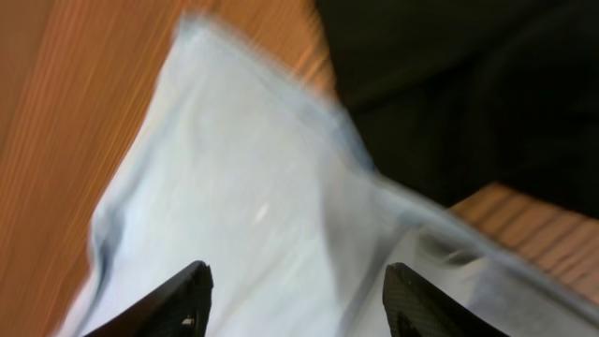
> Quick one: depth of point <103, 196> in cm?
From the viewpoint of this photo, point <103, 196> is 25.8 centimetres away.
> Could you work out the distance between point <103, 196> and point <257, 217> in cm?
Point <257, 217> lies at a distance from point <103, 196> of about 15.2 centimetres.
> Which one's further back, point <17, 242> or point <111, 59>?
Depth comparison of point <17, 242> and point <111, 59>: the farther is point <17, 242>.
